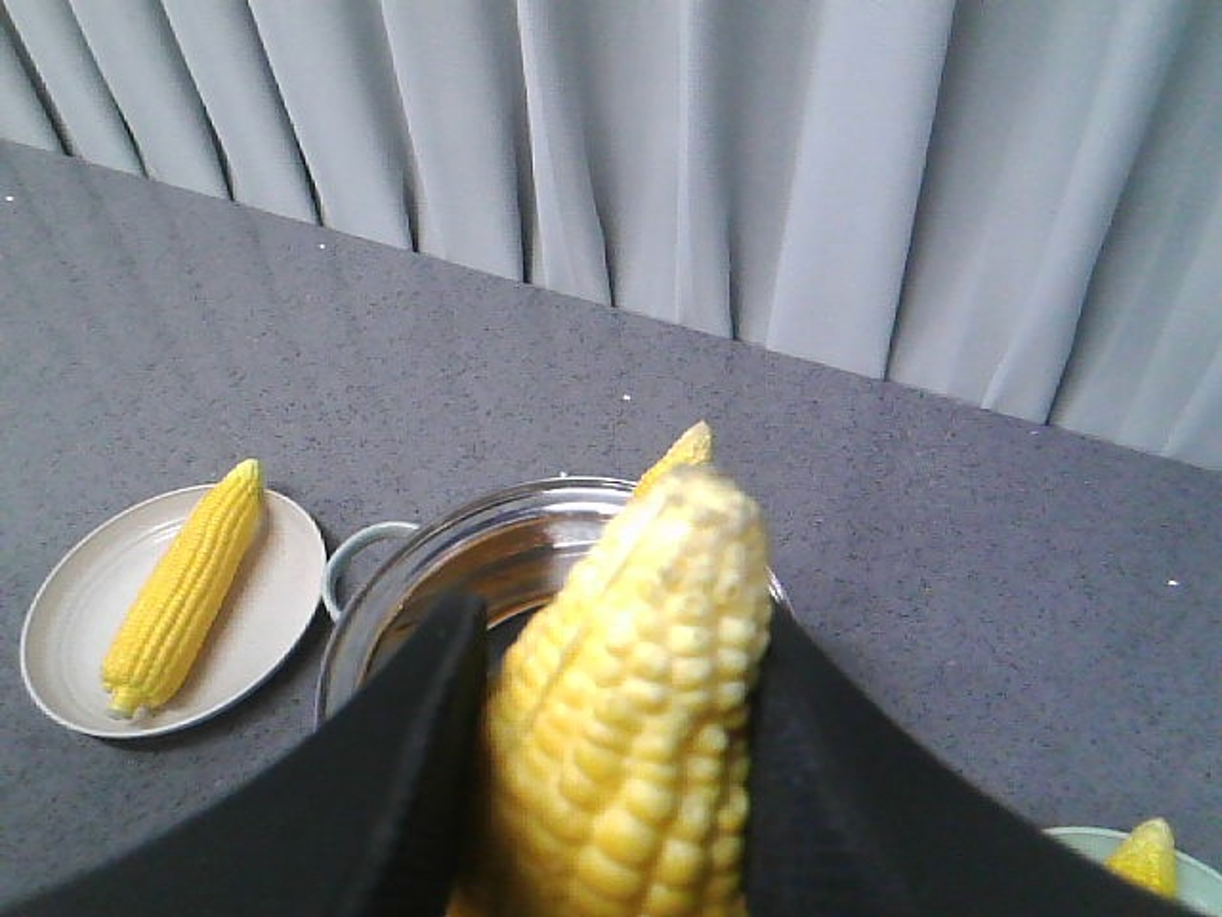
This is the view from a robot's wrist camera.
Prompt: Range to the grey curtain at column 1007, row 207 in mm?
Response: Somewhere near 625 mm.

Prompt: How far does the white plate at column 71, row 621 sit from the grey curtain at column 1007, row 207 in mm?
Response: Roughly 688 mm.

